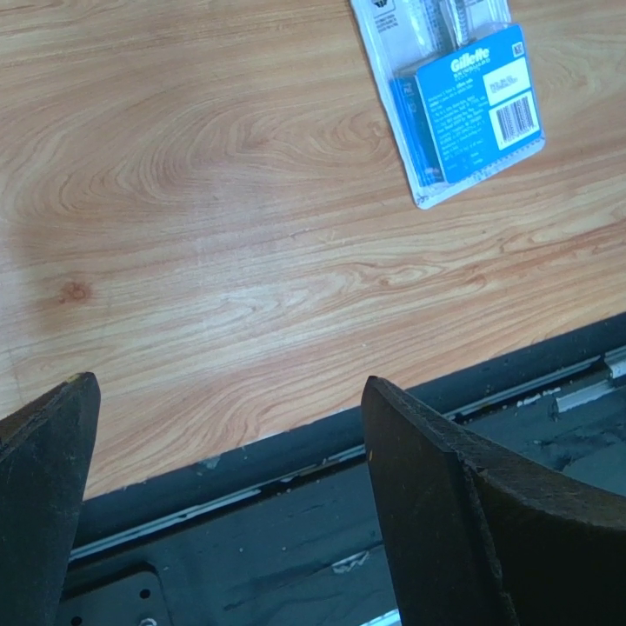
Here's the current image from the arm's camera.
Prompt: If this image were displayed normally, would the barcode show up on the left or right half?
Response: Right.

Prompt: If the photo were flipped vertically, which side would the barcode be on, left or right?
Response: Right.

